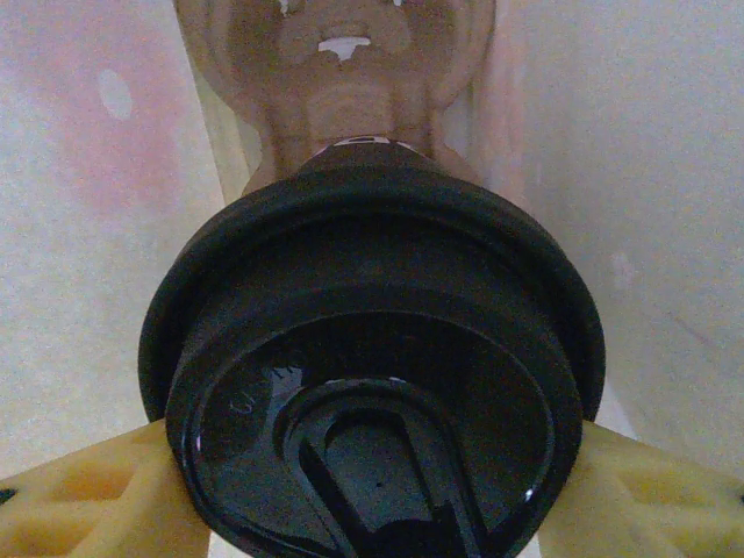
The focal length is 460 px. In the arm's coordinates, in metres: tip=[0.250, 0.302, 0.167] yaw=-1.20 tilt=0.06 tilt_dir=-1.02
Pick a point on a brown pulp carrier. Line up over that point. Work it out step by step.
Brown pulp carrier: pixel (338, 71)
Where the gripper would land: (376, 442)
Error right in the picture ≈ -0.008 m
Error up in the picture ≈ 0.066 m
Picture right, in the arm's axes = (cos(yaw), sin(yaw)) = (cos(-1.20), sin(-1.20)) = (0.362, -0.932)
Picture up, in the arm's axes = (-sin(yaw), cos(yaw)) = (0.932, 0.362)
Move = error right × picture right + error up × picture up = -0.008 × (0.362, -0.932) + 0.066 × (0.932, 0.362) = (0.059, 0.031) m
New position = tip + move = (0.250, 0.302) + (0.059, 0.031) = (0.309, 0.333) m
Distance to move = √(0.059² + 0.031²) = 0.067 m
Lined up before moving (within 0.02 m)? 0.067 ≥ 0.02, so no
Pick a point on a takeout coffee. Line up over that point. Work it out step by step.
Takeout coffee: pixel (373, 384)
Where the gripper would land: (376, 442)
Error right in the picture ≈ -0.002 m
Error up in the picture ≈ 0.025 m
Picture right, in the arm's axes = (cos(yaw), sin(yaw)) = (cos(-1.20), sin(-1.20)) = (0.362, -0.932)
Picture up, in the arm's axes = (-sin(yaw), cos(yaw)) = (0.932, 0.362)
Move = error right × picture right + error up × picture up = -0.002 × (0.362, -0.932) + 0.025 × (0.932, 0.362) = (0.023, 0.011) m
New position = tip + move = (0.250, 0.302) + (0.023, 0.011) = (0.273, 0.313) m
Distance to move = √(0.023² + 0.011²) = 0.025 m
Lined up before moving (within 0.02 m)? 0.025 ≥ 0.02, so no
